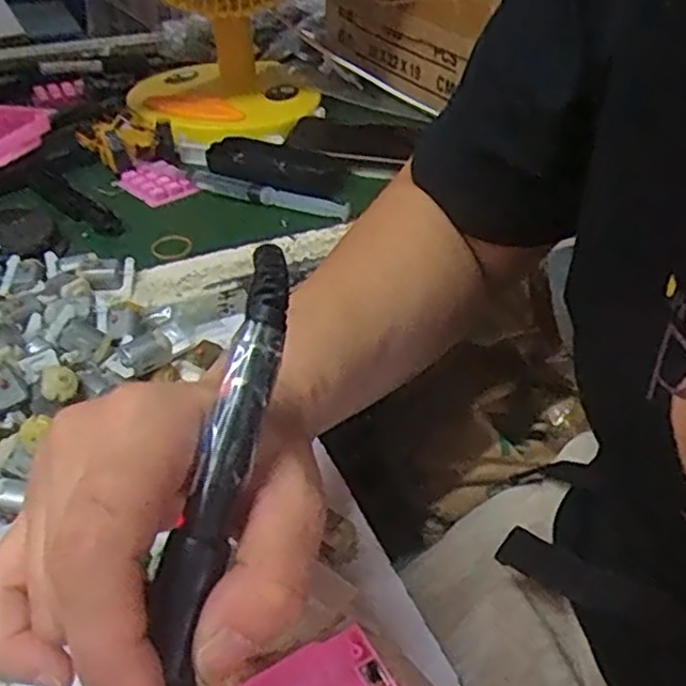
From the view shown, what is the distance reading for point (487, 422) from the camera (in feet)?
3.10

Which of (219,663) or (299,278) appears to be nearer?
(219,663)

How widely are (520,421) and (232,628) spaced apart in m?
0.83

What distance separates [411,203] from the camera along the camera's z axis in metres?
0.38

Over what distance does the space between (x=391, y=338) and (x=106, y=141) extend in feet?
1.30

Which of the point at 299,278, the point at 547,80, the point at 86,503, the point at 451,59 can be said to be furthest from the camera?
the point at 451,59

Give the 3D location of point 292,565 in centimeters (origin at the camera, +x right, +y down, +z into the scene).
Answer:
(-1.3, 5.8, 18.5)

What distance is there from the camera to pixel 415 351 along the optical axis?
1.146ft

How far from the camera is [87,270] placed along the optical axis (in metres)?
0.45

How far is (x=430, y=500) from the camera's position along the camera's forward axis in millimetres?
958

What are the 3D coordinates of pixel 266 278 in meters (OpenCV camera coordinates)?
(-0.022, -0.019, 0.205)

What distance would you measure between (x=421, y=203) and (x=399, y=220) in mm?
19

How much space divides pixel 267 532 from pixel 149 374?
228mm

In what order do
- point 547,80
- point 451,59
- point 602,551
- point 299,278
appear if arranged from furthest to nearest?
1. point 451,59
2. point 299,278
3. point 602,551
4. point 547,80

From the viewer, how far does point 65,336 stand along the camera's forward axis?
404 mm

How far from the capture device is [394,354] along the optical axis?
33.0 cm

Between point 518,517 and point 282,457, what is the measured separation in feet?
0.88

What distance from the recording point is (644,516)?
1.092 ft

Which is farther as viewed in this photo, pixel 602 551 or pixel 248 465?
pixel 602 551

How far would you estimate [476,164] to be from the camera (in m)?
0.36

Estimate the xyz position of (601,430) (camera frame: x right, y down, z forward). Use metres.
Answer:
(0.119, 0.040, 0.325)

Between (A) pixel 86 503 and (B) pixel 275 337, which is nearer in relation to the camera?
(A) pixel 86 503
